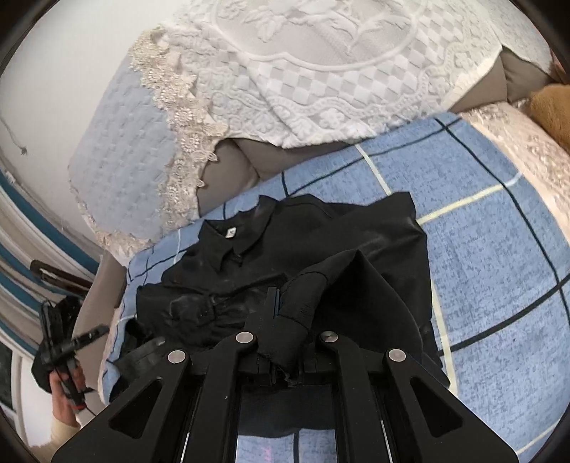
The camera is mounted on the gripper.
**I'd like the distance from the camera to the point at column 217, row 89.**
It's 14.2 in away.

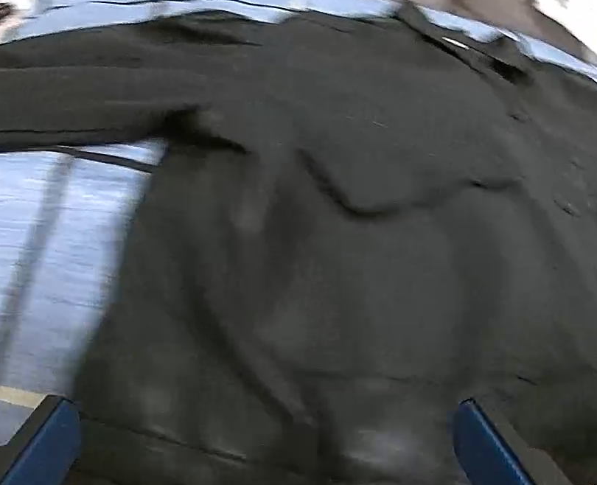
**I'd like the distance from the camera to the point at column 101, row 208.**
It's 9.1 in away.

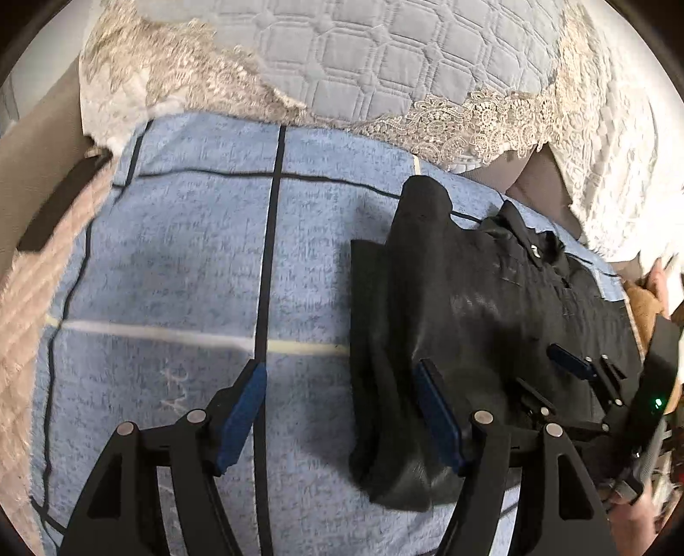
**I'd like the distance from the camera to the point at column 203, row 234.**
It's 6.5 in away.

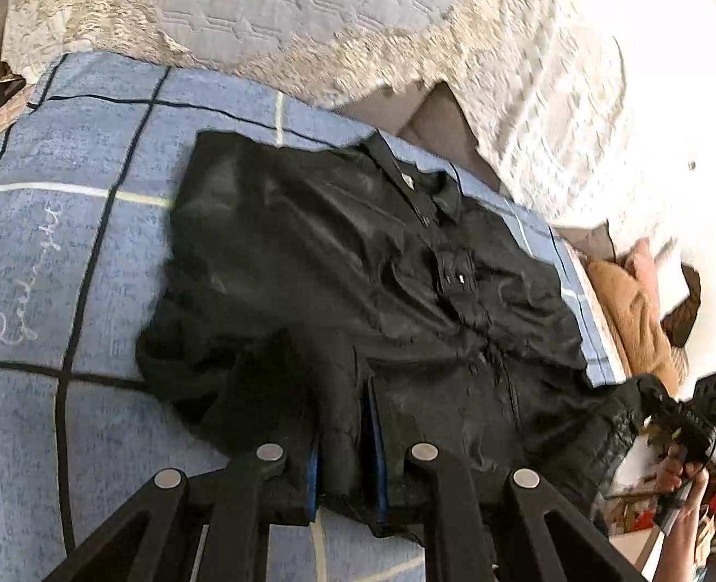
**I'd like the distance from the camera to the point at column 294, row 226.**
It's 10.3 in away.

